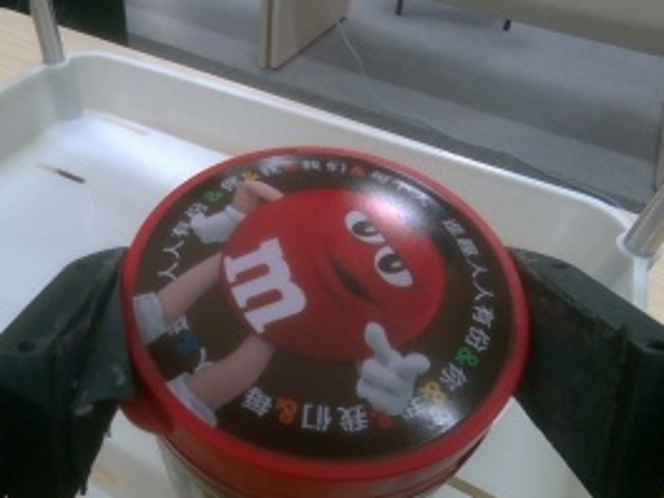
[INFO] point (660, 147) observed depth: 166cm
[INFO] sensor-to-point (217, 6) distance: 211cm
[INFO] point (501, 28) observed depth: 217cm
